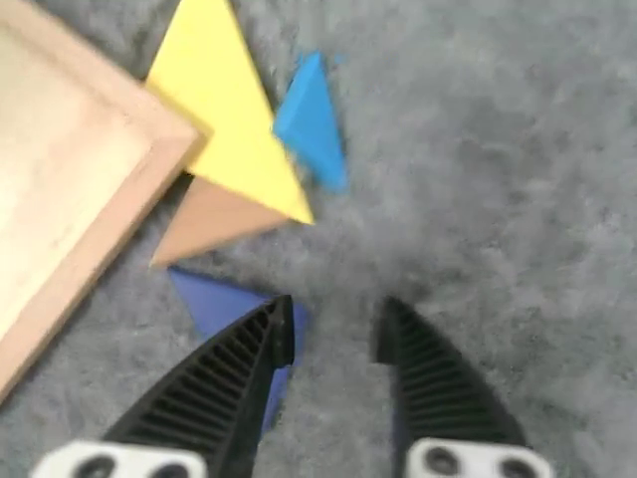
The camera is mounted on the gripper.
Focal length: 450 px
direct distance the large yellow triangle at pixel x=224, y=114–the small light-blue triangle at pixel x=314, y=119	3.0 cm
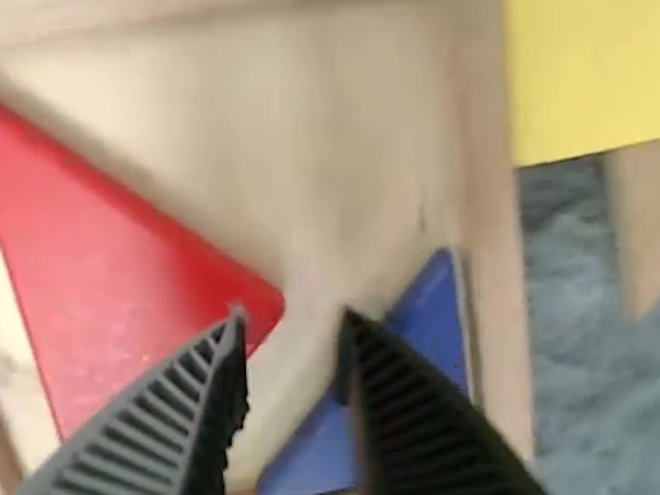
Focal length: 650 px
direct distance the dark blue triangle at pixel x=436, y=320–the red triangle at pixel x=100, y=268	6.6 cm
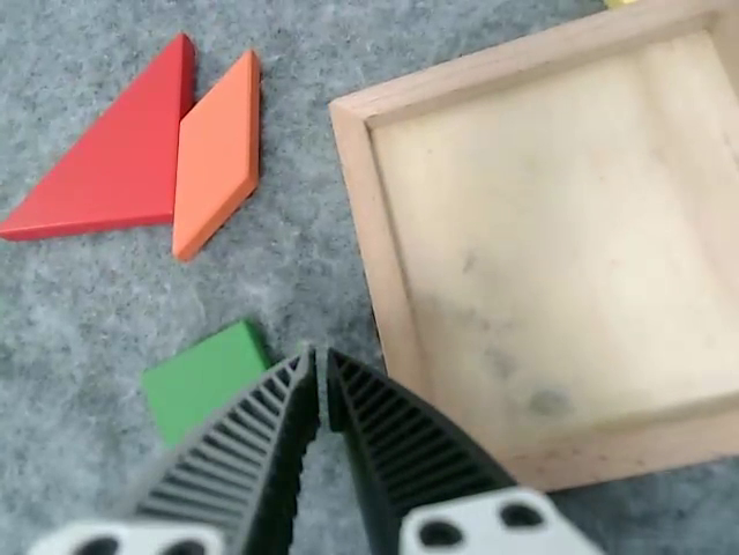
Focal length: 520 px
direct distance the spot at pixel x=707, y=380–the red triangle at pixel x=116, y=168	18.2 cm
